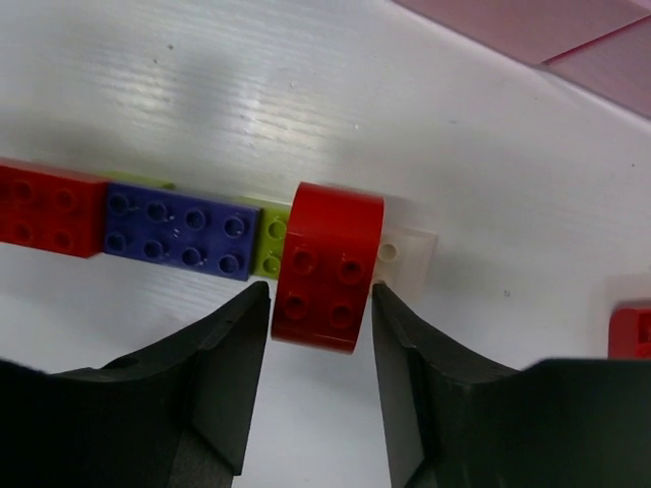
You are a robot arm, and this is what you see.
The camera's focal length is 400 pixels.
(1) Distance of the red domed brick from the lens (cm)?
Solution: 13.4
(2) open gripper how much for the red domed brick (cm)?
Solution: 3.0
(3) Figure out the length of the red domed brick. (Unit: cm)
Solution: 5.7
